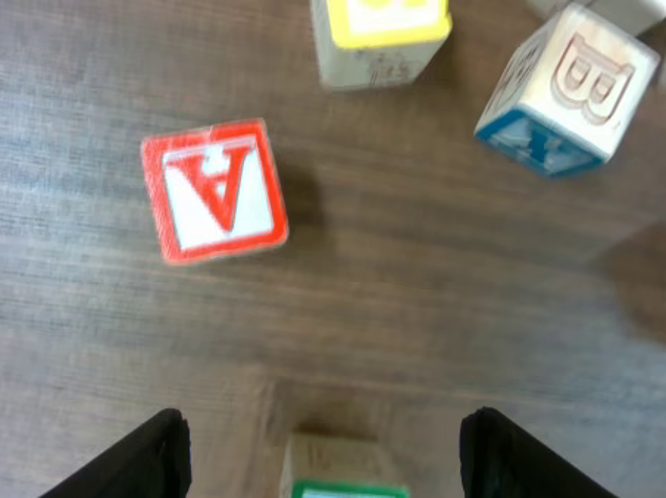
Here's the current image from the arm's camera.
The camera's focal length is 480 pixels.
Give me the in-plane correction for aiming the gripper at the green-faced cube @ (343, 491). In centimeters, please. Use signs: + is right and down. (+0.3, +2.7)
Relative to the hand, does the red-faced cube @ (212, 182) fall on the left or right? left
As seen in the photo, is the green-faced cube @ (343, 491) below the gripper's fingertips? yes
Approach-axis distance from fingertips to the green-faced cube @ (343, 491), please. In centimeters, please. 0.8
